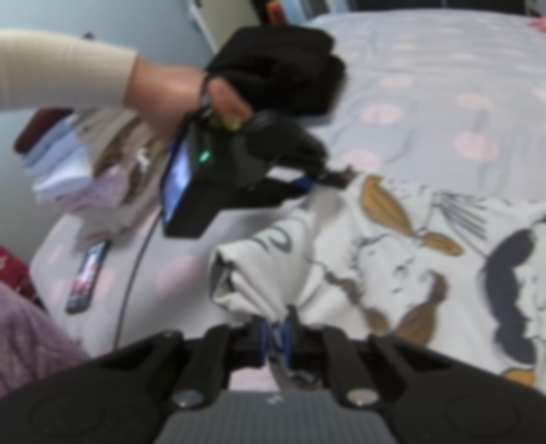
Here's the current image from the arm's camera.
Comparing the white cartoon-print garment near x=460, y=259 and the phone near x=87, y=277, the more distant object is the phone.
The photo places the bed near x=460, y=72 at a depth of 50.1 centimeters.
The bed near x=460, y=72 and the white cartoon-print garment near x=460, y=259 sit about 51.0 centimeters from each other.
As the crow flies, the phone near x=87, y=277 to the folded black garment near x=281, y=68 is 50.7 centimeters.
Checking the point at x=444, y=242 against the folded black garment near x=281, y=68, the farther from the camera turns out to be the folded black garment near x=281, y=68.
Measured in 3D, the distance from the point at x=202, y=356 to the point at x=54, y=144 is 51.8 centimeters.
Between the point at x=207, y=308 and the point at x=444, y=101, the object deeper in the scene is the point at x=444, y=101.
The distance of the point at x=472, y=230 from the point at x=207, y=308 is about 30.0 centimeters.
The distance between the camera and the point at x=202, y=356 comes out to 7.4 centimeters.
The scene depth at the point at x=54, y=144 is 40.4 centimeters.
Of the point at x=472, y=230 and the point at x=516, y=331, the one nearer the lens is the point at x=516, y=331.
